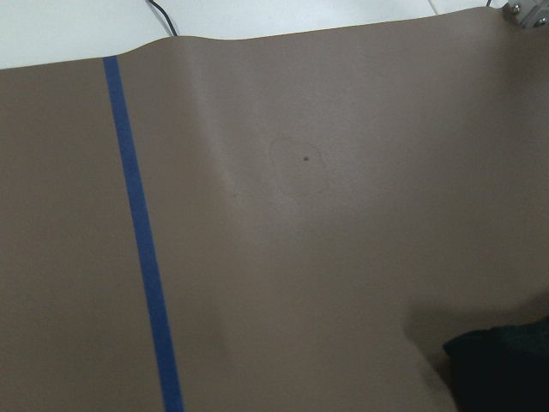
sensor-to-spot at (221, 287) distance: 24.7 centimetres
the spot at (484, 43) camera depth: 36.4 centimetres
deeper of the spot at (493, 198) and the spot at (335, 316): the spot at (493, 198)
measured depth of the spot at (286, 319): 24.6 centimetres
